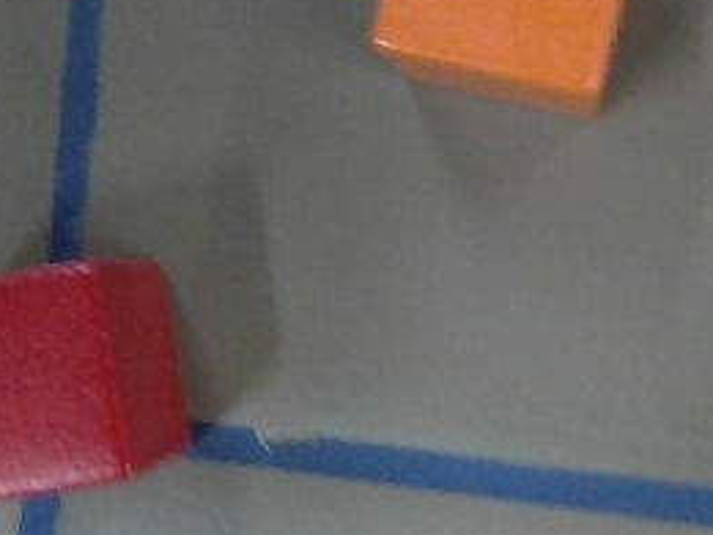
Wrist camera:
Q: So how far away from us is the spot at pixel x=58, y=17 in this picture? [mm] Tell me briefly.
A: Measured from the camera, the spot at pixel x=58, y=17 is 333 mm away.
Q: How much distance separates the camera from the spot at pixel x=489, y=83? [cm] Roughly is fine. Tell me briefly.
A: Relative to the camera, the spot at pixel x=489, y=83 sits at a depth of 28 cm.
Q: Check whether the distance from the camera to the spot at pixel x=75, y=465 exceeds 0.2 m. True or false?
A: true
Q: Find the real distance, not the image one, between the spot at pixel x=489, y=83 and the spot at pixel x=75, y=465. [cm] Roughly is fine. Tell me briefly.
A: distance from the spot at pixel x=489, y=83 to the spot at pixel x=75, y=465 is roughly 12 cm
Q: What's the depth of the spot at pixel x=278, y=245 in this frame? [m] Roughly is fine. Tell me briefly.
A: In this image, the depth of the spot at pixel x=278, y=245 is roughly 0.32 m.
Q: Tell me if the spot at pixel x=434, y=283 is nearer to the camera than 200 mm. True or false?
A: false
